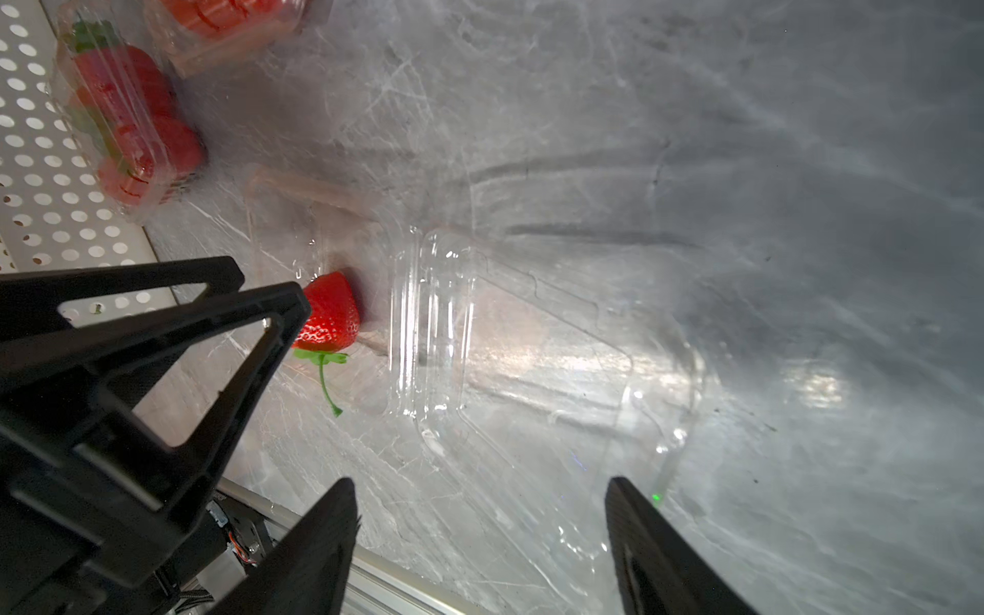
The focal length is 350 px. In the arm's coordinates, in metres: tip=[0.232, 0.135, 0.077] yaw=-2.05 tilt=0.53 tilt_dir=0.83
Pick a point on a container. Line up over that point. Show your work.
Container: pixel (545, 381)
Going straight down, the gripper lands at: (560, 378)
Gap right in the image ≈ -0.008 m
Gap up in the image ≈ -0.003 m
Image right, in the arm's axes = (cos(yaw), sin(yaw)) = (cos(-2.05), sin(-2.05)) = (-0.461, -0.887)
Image up, in the arm's axes = (-sin(yaw), cos(yaw)) = (0.887, -0.461)
Move = gap right × image right + gap up × image up = -0.008 × (-0.461, -0.887) + (-0.003) × (0.887, -0.461) = (0.001, 0.008) m
Goal = tip + move = (0.232, 0.135) + (0.001, 0.008) = (0.233, 0.143) m
Length of the move = √(0.001² + 0.008²) = 0.008 m
Already lined up (within 0.02 m)? 0.008 < 0.02, so yes
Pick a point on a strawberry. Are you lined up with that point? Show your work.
Strawberry: pixel (329, 331)
Going straight down, the gripper lands at: (560, 378)
Gap right in the image ≈ -0.117 m
Gap up in the image ≈ 0.004 m
Image right, in the arm's axes = (cos(yaw), sin(yaw)) = (cos(-2.05), sin(-2.05)) = (-0.461, -0.887)
Image up, in the arm's axes = (-sin(yaw), cos(yaw)) = (0.887, -0.461)
Move = gap right × image right + gap up × image up = -0.117 × (-0.461, -0.887) + 0.004 × (0.887, -0.461) = (0.057, 0.102) m
Goal = tip + move = (0.232, 0.135) + (0.057, 0.102) = (0.289, 0.237) m
Length of the move = √(0.057² + 0.102²) = 0.117 m
Lined up (within 0.02 m)? 0.117 ≥ 0.02, so no
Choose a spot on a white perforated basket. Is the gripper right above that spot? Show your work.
White perforated basket: pixel (94, 240)
Going straight down, the gripper lands at: (560, 378)
Gap right in the image ≈ -0.400 m
Gap up in the image ≈ 0.026 m
Image right, in the arm's axes = (cos(yaw), sin(yaw)) = (cos(-2.05), sin(-2.05)) = (-0.461, -0.887)
Image up, in the arm's axes = (-sin(yaw), cos(yaw)) = (0.887, -0.461)
Move = gap right × image right + gap up × image up = -0.400 × (-0.461, -0.887) + 0.026 × (0.887, -0.461) = (0.207, 0.343) m
Goal = tip + move = (0.232, 0.135) + (0.207, 0.343) = (0.439, 0.478) m
Length of the move = √(0.207² + 0.343²) = 0.401 m
Lined up (within 0.02 m)? 0.401 ≥ 0.02, so no
